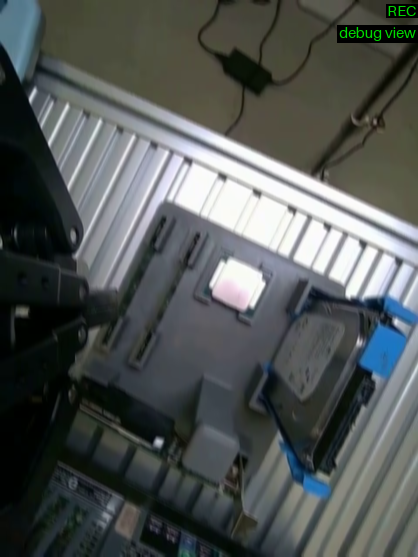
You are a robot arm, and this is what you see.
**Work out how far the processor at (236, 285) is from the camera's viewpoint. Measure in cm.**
about 33.1 centimetres

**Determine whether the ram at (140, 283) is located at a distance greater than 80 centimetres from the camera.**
no

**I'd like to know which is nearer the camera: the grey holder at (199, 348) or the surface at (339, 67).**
the grey holder at (199, 348)

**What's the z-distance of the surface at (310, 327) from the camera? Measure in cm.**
about 28.0 centimetres

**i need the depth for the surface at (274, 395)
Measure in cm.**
about 28.7 centimetres

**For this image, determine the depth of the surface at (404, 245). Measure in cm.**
about 34.9 centimetres

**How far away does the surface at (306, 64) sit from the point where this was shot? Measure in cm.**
about 122.7 centimetres

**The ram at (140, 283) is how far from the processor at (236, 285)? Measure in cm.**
about 9.7 centimetres

